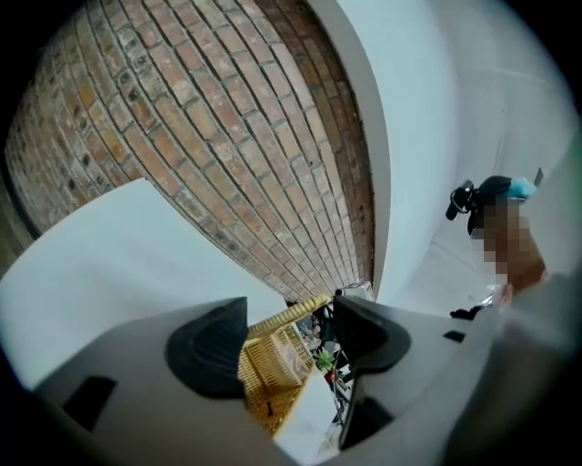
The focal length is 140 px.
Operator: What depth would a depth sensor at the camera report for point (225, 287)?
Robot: Somewhere near 35.6 cm.
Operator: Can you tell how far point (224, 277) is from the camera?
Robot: The camera is 38.0 cm from point (224, 277).
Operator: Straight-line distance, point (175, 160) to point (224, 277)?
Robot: Best guess: 35.5 cm.
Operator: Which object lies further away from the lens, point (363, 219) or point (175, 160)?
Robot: Point (363, 219), by depth.
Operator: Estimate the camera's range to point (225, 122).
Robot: 27.7 cm, roughly.
